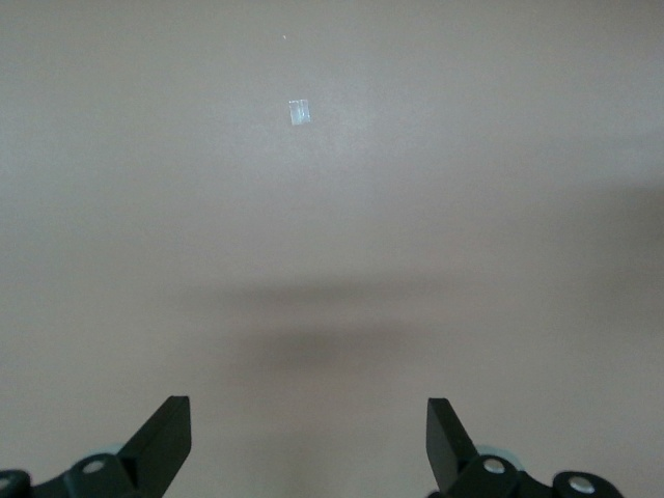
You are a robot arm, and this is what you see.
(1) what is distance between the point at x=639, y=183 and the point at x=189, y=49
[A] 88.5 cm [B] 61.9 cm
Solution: B
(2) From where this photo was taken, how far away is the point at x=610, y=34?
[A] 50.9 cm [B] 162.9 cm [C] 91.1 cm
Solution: A
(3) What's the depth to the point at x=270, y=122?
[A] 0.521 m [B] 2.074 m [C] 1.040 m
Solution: A
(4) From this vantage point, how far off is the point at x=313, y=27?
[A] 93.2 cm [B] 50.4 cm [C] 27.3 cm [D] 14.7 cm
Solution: B
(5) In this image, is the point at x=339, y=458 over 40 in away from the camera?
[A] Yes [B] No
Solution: B
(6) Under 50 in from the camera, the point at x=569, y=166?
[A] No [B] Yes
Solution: B
